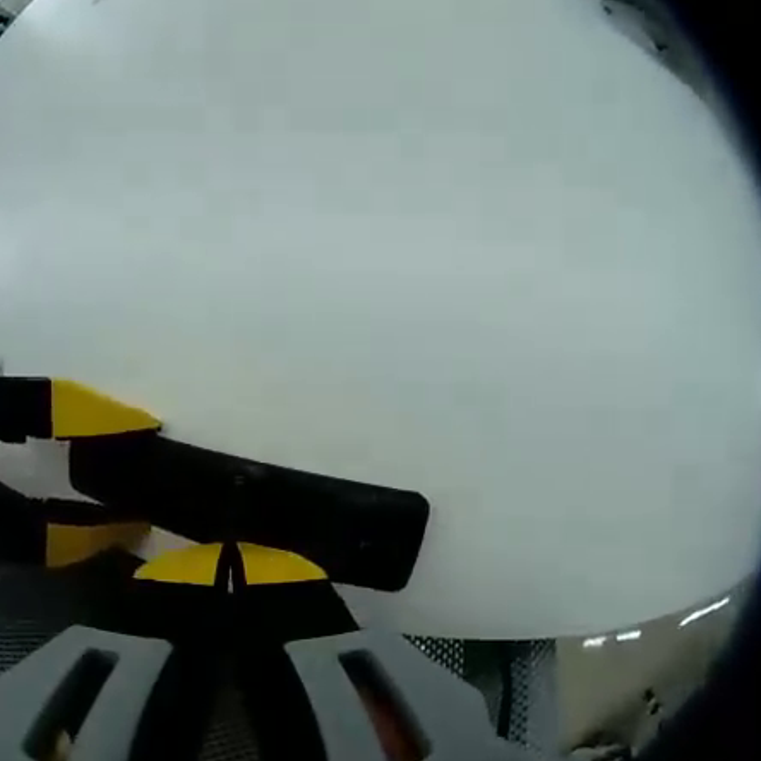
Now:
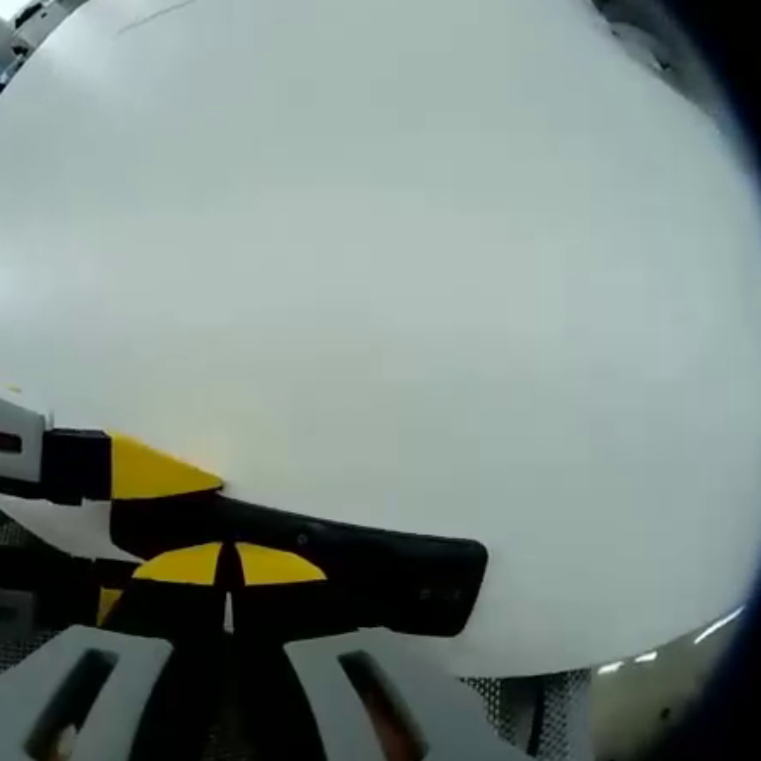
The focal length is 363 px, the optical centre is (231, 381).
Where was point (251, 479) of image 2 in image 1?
[189, 421]
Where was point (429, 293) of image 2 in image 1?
[372, 242]
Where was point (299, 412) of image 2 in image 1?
[239, 357]
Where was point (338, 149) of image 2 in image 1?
[291, 106]
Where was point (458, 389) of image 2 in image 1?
[399, 337]
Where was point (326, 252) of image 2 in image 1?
[271, 203]
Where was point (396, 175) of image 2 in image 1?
[347, 129]
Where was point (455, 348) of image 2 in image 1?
[397, 296]
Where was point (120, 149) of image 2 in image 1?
[87, 114]
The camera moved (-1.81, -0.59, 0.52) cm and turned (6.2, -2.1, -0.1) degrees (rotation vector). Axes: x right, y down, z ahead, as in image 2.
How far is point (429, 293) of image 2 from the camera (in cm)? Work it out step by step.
Same point in image 1: (372, 242)
Lens distortion: too large to triangulate
Depth by eye ~ 12.5 cm
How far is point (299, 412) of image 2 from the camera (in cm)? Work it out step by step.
Same point in image 1: (239, 357)
Lens distortion: small
Corrected for the turn = (239, 357) rotated by (-6.2, 2.1, 0.1) degrees = (252, 396)
Disparity in x = 252 - 299 = -47 px
Pixels from centre = 252 - 231 = 21 px
Depth = (focal length * move right - pixels from centre * move ahead) / disparity = (363 * (-1.81) - 21 * 0.52) / (-47) = (-657.03 - 10.92) / (-47) = -667.95 / (-47) = 14.2 cm
